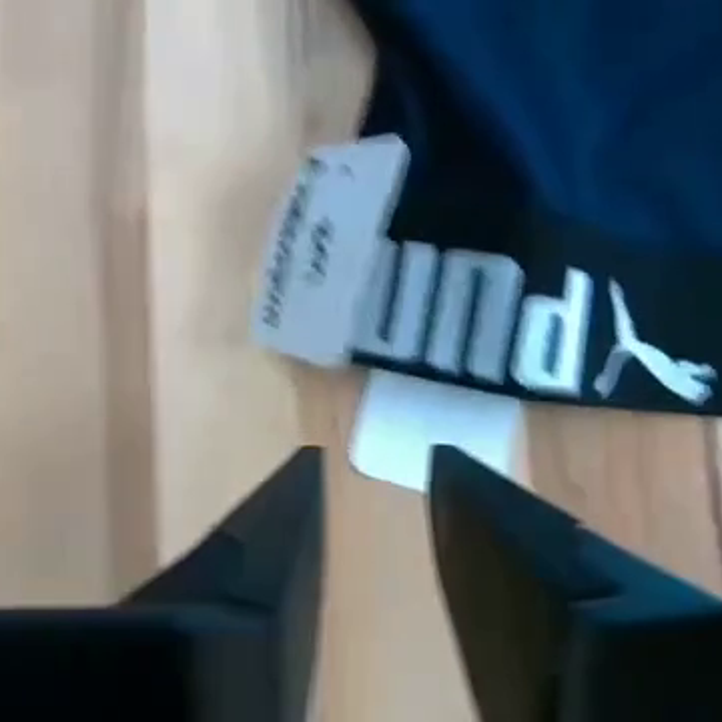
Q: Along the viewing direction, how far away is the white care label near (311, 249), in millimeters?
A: Approximately 156mm.
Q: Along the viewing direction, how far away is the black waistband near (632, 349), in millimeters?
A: Approximately 151mm.
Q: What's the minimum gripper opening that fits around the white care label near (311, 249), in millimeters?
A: About 25mm across.
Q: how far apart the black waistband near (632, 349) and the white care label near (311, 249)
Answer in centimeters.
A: Roughly 7.9cm.
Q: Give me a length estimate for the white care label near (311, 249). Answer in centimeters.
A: Estimated 5.4cm.
